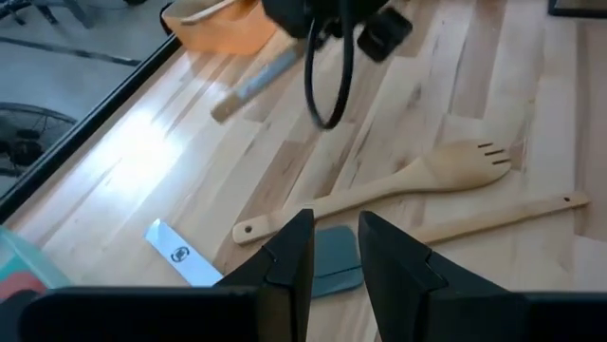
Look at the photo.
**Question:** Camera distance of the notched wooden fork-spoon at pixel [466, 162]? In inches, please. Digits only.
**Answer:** 12.5

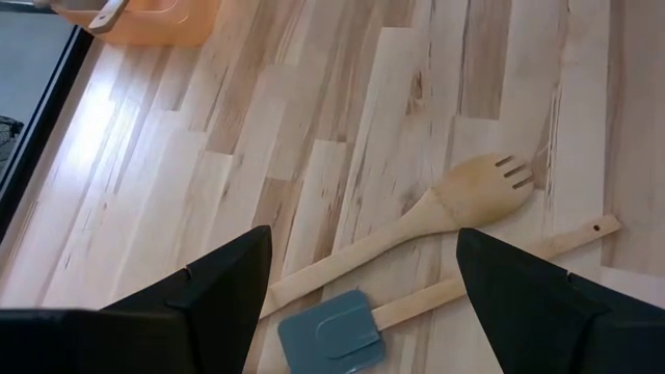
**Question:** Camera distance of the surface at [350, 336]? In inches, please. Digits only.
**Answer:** 11.3

